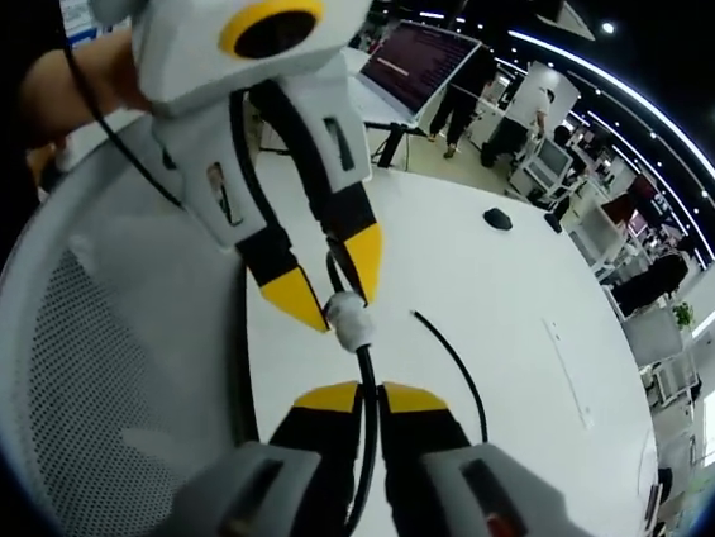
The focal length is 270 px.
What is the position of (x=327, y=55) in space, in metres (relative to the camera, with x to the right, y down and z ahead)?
(-0.013, -0.078, 0.074)

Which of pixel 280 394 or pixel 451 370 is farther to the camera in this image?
pixel 451 370

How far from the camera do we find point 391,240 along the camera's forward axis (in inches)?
18.52

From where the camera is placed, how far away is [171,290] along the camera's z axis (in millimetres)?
280

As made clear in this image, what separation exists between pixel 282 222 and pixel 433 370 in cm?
32.0

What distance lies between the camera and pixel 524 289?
1.689 feet

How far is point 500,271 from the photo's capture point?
0.524 metres

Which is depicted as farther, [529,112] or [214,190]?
[529,112]

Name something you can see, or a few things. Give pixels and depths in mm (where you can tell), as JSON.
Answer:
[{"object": "cable", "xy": [368, 405]}, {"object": "gland", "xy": [347, 318], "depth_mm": 129}]

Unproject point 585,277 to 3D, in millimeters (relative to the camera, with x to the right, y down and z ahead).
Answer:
(814, 36, 700)

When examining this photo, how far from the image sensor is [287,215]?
1.407 feet

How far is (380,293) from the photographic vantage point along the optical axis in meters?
0.390

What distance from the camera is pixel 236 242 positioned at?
101mm

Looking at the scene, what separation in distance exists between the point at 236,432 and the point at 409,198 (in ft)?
1.783

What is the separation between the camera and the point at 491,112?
122.28 inches

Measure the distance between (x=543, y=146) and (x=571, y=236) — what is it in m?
1.089

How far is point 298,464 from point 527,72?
6.422 meters

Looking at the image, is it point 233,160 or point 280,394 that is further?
point 280,394
